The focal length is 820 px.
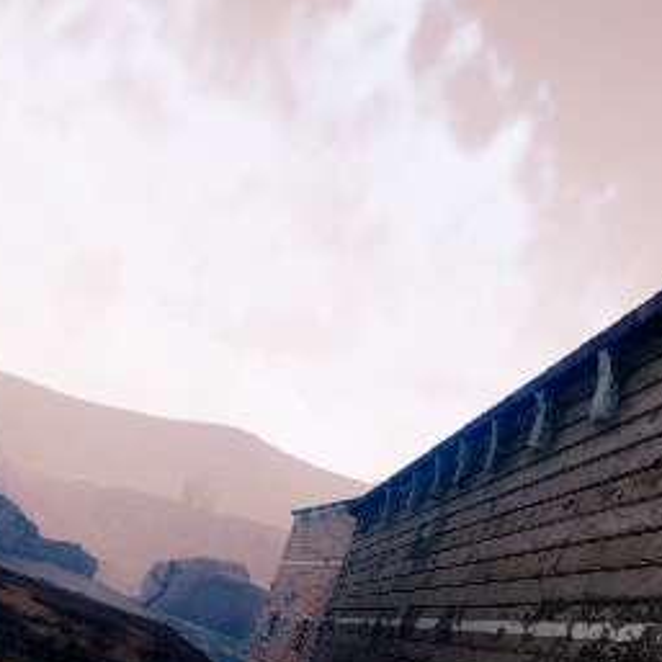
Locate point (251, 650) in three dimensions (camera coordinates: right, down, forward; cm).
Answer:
(-309, 1246, 3022)

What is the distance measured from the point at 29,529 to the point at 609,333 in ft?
180

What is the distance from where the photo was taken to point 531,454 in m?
7.10

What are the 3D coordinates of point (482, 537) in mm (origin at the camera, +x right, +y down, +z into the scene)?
(1412, 1935, 7396)

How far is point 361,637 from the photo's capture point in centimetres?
1062

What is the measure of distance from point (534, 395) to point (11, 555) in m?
51.1

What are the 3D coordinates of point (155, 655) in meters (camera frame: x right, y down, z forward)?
(-1.54, 2.86, 6.82)

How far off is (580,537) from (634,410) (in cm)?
91

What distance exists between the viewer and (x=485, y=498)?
25.7 feet

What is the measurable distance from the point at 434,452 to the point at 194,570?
56.5 m

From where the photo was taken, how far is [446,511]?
904 centimetres

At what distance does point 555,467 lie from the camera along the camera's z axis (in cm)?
642

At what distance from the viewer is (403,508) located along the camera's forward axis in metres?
11.4

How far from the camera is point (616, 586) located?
4628mm

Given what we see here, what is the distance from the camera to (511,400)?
754 cm

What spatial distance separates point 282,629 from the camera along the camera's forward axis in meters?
27.8
